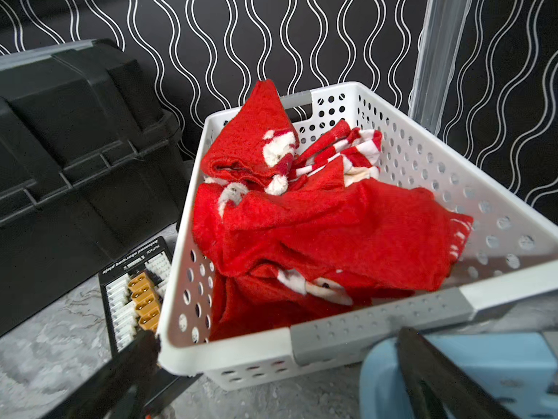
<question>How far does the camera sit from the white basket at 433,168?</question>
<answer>20.5 centimetres</answer>
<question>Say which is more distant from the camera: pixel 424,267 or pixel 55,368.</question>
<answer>pixel 55,368</answer>
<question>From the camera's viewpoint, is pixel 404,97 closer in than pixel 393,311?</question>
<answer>no</answer>
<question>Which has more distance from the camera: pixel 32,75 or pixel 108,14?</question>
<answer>pixel 108,14</answer>
